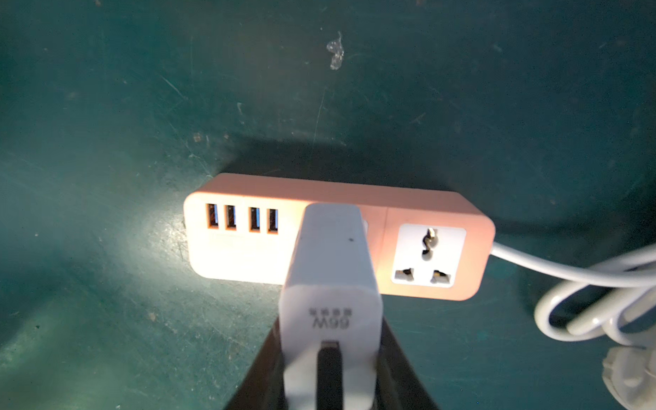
farther from camera (the orange-pink power strip at (436, 211) vs the white charger cube at (330, 280)) ... orange-pink power strip
point (90, 238) compared to point (153, 58), nearer ... point (153, 58)
estimated depth of point (394, 31) (millimeters) ... 119
depth order point (423, 229) vs point (67, 182) - farther ... point (67, 182)
distant one of point (391, 213), point (490, 174) ... point (490, 174)
